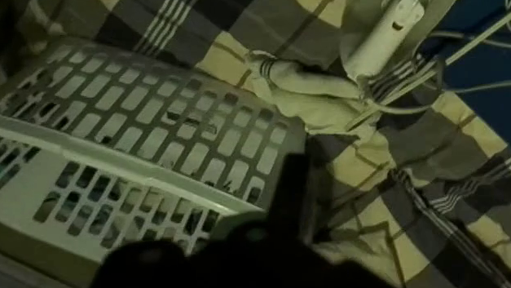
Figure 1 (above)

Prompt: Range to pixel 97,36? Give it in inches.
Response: 41.6in.

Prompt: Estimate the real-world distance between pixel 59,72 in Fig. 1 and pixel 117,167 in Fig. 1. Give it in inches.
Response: 9.6in.

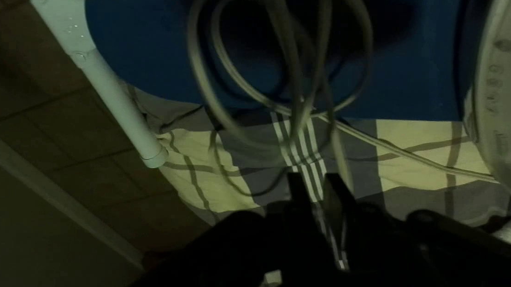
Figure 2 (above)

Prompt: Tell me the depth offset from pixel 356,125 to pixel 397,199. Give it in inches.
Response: 3.2in.

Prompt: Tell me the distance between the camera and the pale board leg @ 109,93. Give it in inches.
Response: 13.7in.

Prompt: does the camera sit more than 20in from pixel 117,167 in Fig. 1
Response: Yes.

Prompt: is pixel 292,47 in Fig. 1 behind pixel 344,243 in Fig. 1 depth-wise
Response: No.

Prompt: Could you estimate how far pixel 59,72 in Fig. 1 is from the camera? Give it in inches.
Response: 38.9in.

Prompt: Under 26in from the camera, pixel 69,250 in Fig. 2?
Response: No.

